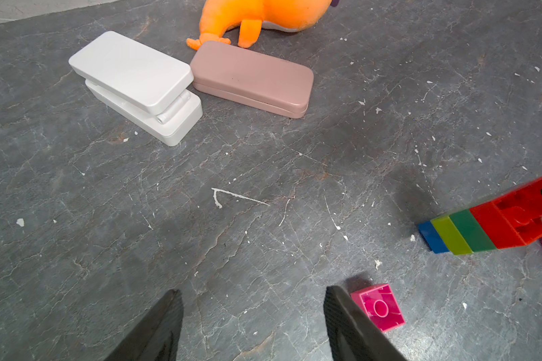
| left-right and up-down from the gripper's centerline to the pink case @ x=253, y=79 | Left: 0 mm, then up: 61 mm |
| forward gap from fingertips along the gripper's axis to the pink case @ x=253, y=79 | 248 mm |
